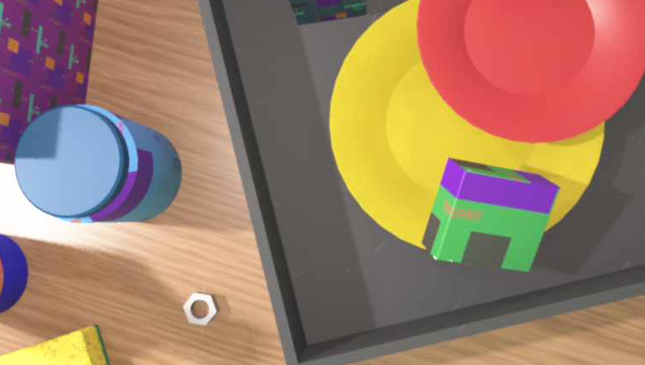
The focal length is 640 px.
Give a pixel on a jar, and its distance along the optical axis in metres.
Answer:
(95,166), 0.439 metres

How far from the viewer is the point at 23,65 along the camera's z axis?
0.474m

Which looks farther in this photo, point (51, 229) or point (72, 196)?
point (51, 229)

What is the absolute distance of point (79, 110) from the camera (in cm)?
44.2

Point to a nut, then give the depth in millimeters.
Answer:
(194,314), 556 millimeters

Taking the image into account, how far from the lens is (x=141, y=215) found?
52.4 centimetres

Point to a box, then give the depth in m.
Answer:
(489, 215), 0.474 m

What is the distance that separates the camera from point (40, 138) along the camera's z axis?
443 millimetres

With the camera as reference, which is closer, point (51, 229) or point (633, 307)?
point (633, 307)

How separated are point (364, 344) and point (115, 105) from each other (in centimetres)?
30.7

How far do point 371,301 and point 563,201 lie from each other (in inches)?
7.00

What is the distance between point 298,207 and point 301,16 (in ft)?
0.537

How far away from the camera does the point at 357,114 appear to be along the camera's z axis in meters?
0.547

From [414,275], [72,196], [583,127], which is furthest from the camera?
[414,275]

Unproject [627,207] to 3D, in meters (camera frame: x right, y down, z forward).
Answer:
(0.254, 0.021, 0.540)

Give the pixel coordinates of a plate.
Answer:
(534,51)

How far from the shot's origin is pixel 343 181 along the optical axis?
1.832 ft

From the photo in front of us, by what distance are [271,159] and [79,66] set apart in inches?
7.44

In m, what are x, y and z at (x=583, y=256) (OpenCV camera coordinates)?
(0.218, 0.062, 0.540)

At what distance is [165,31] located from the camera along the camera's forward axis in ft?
1.906

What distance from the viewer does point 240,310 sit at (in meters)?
0.562
